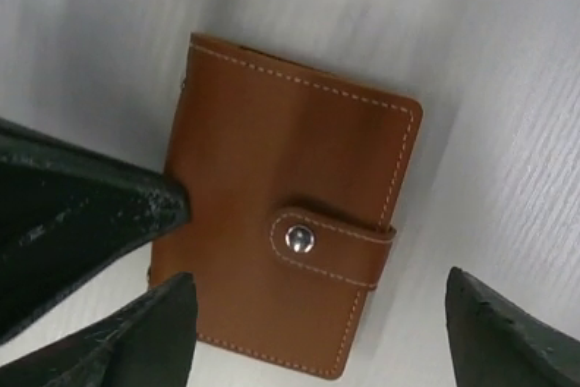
The estimated width of the card holder seen at [289, 153] is 72 mm.
The card holder seen at [289, 153] sits 184 mm from the camera.
